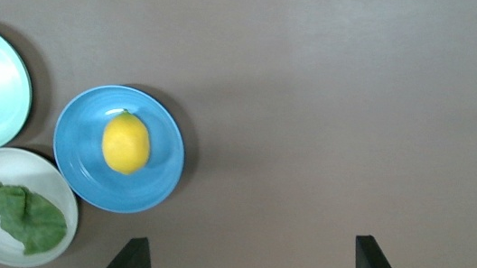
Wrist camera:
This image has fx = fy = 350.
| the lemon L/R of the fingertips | left |
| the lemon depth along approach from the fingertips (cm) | 31.6 |
